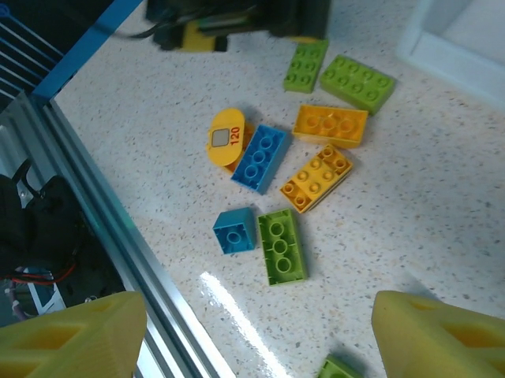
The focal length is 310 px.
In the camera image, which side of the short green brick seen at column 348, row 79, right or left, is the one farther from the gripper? right
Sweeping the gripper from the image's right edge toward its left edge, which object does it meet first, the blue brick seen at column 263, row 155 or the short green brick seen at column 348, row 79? the short green brick
